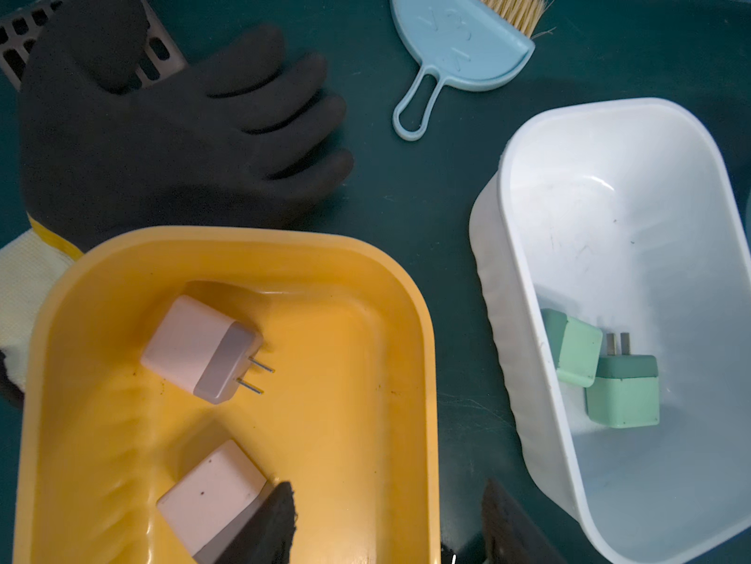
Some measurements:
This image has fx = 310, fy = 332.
Query: how far the yellow tray at pixel (246, 239) from gripper fingers
A) 11.0 centimeters
B) 5.9 centimeters
C) 3.1 centimeters
Result: A) 11.0 centimeters
Query: Along the tool's pointing axis, how far past the tip is the white bin at pixel (489, 273)?
A) 12.1 centimeters
B) 22.3 centimeters
Result: A) 12.1 centimeters
Query: Along the gripper's pointing direction, how far is the fingertip plane from the pink plug at pixel (212, 494)?
A) 7.0 centimeters
B) 23.3 centimeters
C) 12.8 centimeters
D) 3.8 centimeters
Result: D) 3.8 centimeters
Query: The small blue dustpan at pixel (461, 48), the black glove at pixel (163, 126): which is nearer to the fingertips?
A) the small blue dustpan
B) the black glove
Result: B) the black glove
Query: What horizontal-and-vertical displacement aligns the gripper with the white bin at pixel (489, 273)?
A) right 6.3 centimeters, then up 1.3 centimeters
B) left 6.3 centimeters, then up 1.3 centimeters
Result: A) right 6.3 centimeters, then up 1.3 centimeters
